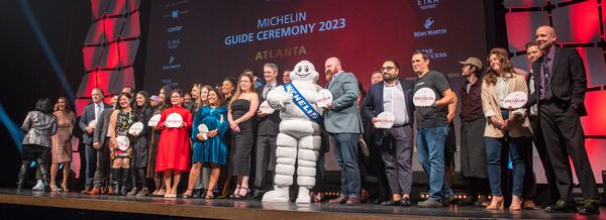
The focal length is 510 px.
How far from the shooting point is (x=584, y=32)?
5.61 meters

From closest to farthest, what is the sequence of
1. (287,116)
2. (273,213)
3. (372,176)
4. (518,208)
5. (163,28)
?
1. (273,213)
2. (518,208)
3. (287,116)
4. (372,176)
5. (163,28)

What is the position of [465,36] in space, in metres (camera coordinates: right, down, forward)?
(1.94, -0.88, 6.04)

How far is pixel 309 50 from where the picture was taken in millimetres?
7199

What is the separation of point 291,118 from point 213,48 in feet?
12.3

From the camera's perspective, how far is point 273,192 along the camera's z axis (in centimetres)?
488

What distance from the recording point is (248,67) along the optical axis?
777 centimetres

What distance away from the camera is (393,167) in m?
4.86

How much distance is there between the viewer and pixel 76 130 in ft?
27.1

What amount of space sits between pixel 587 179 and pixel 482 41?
267 centimetres

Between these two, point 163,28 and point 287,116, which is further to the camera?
point 163,28

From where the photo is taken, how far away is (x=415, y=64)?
469cm

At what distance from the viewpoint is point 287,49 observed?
24.3 feet

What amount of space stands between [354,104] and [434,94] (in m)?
0.77

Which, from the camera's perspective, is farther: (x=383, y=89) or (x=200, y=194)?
(x=200, y=194)

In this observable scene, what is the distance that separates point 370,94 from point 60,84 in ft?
24.7

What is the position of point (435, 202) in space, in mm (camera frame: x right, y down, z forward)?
(1169, 813, 4445)

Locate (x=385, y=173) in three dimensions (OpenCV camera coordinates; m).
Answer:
(0.89, 0.68, 5.44)

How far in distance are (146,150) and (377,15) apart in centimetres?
350

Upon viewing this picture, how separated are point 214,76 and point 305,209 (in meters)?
4.77

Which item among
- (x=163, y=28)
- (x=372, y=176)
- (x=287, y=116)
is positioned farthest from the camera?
(x=163, y=28)

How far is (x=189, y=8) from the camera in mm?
8602

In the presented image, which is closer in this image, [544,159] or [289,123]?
[544,159]
